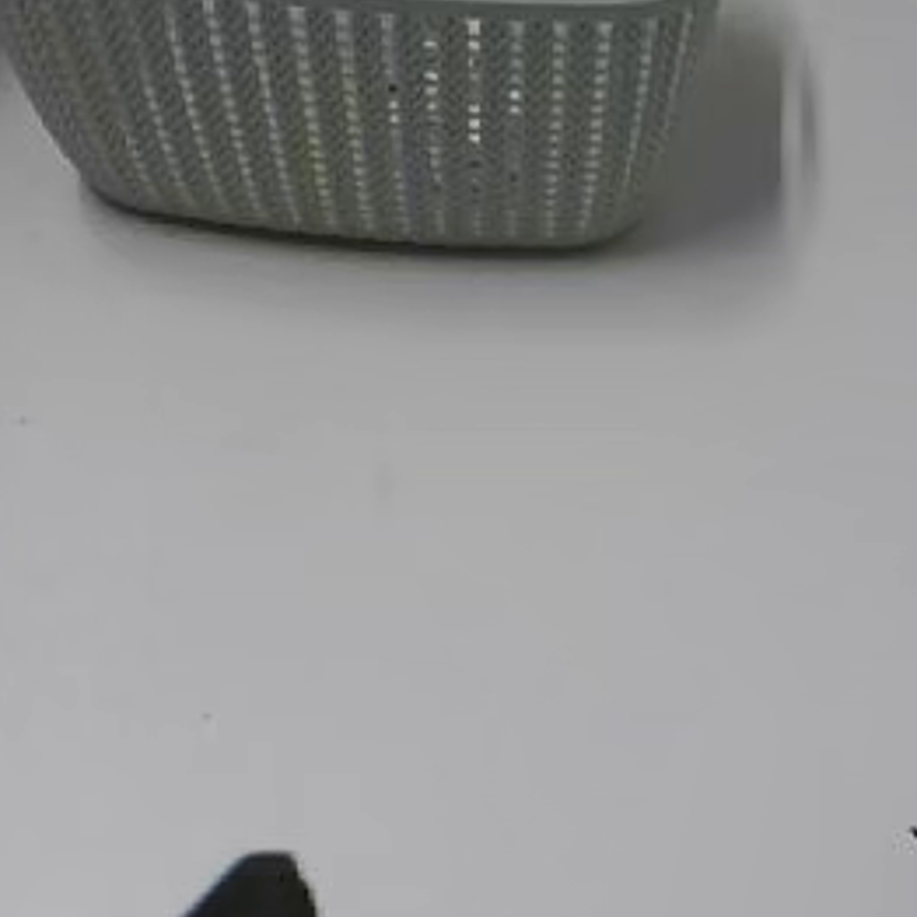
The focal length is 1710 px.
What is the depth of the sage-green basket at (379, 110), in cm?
43.7
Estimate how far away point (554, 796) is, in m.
0.375
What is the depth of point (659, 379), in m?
0.457
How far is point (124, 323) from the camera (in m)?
0.464
